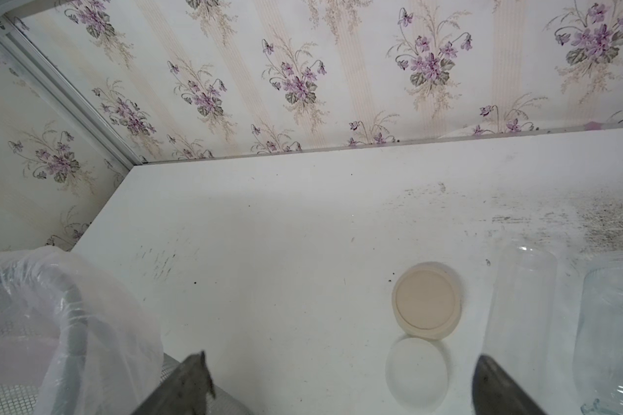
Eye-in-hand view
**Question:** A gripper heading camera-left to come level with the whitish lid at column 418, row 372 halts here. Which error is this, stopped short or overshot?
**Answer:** Overshot.

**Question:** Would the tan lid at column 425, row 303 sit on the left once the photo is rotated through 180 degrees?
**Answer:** Yes.

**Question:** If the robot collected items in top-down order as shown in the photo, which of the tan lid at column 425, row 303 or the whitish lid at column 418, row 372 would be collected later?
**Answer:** The whitish lid.

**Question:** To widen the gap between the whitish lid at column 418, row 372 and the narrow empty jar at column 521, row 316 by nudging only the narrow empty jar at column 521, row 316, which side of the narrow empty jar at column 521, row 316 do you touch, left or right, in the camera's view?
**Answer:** Left.

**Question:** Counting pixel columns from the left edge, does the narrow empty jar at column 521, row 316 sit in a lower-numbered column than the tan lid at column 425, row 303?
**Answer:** No.

